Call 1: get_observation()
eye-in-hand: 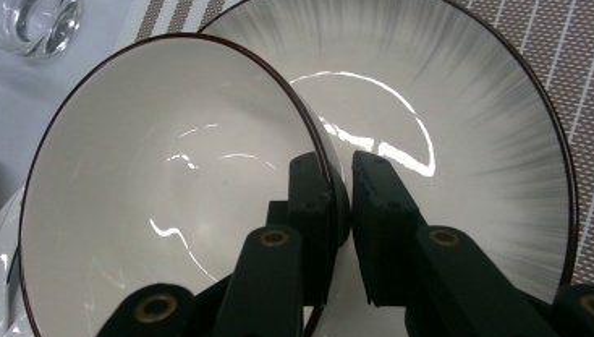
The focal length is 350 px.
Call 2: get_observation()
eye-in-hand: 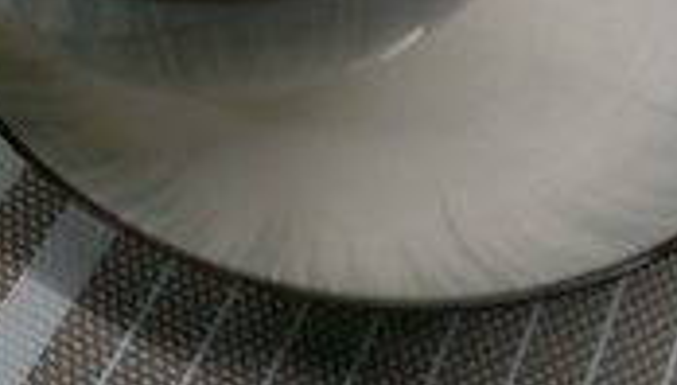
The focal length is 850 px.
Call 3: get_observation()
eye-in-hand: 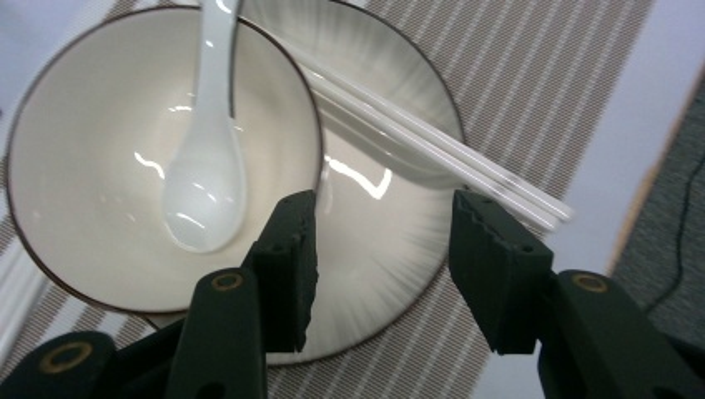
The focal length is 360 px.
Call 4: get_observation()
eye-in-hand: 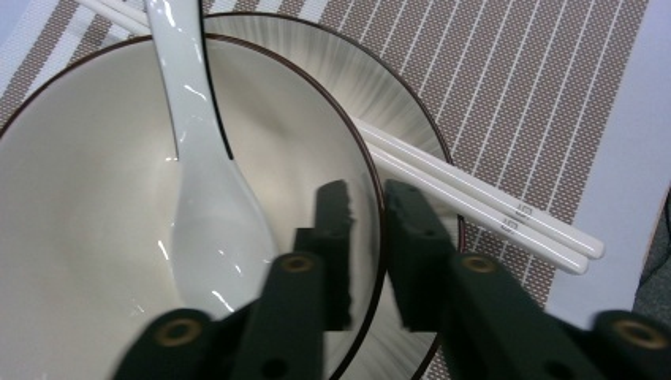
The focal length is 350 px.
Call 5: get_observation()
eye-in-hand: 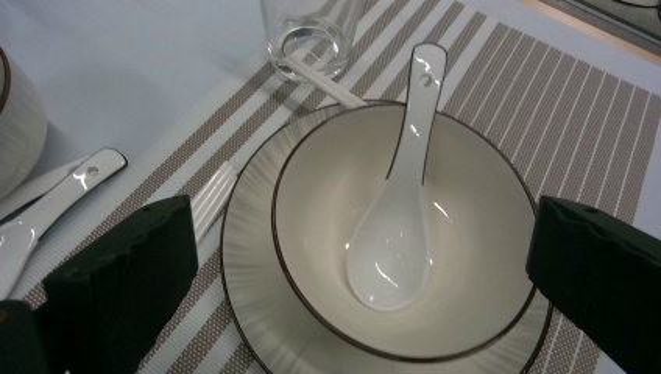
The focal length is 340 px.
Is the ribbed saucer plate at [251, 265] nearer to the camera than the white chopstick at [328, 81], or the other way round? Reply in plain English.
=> The ribbed saucer plate is in front.
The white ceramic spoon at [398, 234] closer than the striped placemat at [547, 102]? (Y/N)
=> Y
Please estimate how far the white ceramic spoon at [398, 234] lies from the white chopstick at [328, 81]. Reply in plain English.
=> Close to 4.2 in.
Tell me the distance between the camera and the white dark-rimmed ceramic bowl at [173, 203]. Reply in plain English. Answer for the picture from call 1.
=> About 6.3 in from the camera.
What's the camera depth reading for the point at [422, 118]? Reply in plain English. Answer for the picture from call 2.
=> It's about 6.5 in away.
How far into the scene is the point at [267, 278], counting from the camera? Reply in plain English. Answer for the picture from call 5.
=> That's 7.5 in.
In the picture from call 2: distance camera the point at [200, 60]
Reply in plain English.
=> Its depth is about 4.3 in.
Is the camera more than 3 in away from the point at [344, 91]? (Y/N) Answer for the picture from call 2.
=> Y
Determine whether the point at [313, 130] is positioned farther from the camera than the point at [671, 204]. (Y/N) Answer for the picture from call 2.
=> Y
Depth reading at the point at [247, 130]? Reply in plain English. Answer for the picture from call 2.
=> Close to 6.5 in.
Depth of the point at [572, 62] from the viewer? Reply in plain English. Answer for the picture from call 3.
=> Depth: 8.3 in.
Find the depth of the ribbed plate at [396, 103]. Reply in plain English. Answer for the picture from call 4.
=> Looks like 5.7 in.
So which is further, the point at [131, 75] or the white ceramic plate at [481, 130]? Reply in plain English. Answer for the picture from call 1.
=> The white ceramic plate at [481, 130] is deeper.
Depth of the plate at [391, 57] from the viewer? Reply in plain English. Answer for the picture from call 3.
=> Roughly 7.4 in.
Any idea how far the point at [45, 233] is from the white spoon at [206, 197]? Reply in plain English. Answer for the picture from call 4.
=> My estimate is 1.7 in.
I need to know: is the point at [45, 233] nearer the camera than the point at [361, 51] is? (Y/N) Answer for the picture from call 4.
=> Y
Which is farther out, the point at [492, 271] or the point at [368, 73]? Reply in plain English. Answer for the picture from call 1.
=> The point at [368, 73], it's more distant.
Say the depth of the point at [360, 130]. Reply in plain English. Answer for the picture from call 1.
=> Depth: 6.1 in.
